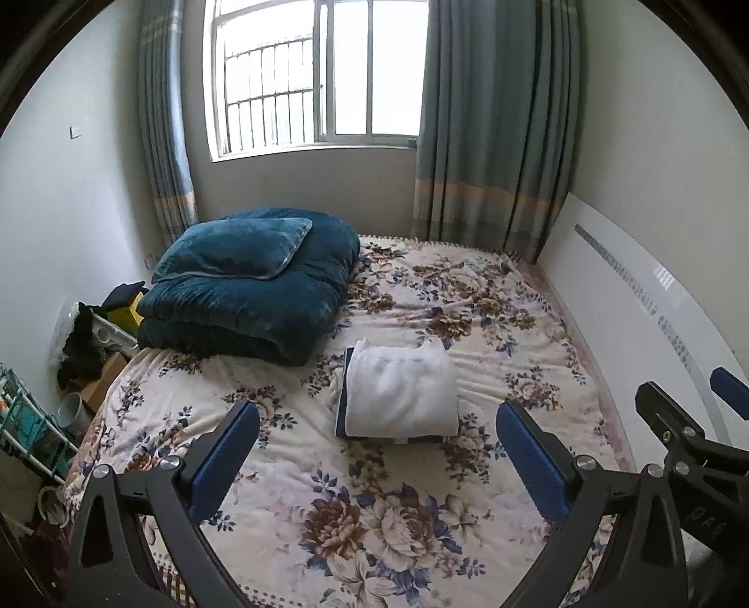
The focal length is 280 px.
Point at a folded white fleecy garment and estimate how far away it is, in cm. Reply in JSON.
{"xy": [402, 392], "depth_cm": 62.3}
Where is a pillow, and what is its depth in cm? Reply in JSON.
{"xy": [234, 246], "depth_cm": 93.4}
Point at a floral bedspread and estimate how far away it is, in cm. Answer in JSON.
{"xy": [374, 514], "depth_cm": 53.4}
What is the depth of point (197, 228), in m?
1.079
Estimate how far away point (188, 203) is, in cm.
155.4
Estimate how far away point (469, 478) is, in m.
0.596
